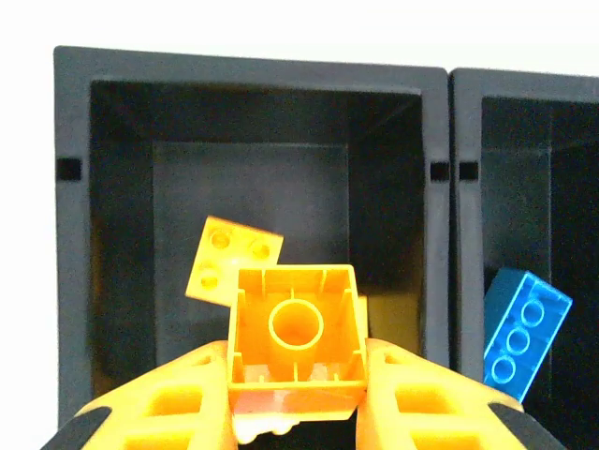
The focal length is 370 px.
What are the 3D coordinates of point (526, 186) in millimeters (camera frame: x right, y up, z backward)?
(132, 23, -207)

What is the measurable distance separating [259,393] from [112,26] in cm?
18.4

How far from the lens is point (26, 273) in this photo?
172mm

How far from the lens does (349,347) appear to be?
0.082 metres

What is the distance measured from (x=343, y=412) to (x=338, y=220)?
12.1cm

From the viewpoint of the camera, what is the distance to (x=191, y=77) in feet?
0.353

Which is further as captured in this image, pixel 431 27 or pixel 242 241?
pixel 431 27

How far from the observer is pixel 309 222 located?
18.8 centimetres

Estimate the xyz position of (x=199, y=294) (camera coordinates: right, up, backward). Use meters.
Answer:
(-0.037, -0.027, -0.143)

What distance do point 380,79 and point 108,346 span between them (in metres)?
0.122

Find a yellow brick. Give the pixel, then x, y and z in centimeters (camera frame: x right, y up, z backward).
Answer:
(299,323), at (0.1, -2.3, -8.6)

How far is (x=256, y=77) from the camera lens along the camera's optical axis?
111 mm

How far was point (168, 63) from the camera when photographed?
105 mm

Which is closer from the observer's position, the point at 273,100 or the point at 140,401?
the point at 140,401

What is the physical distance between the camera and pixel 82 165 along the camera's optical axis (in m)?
0.103

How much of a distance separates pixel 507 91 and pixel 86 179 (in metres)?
0.135

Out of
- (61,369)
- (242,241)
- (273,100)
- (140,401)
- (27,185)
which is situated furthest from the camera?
(27,185)

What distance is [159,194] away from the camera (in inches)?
7.01
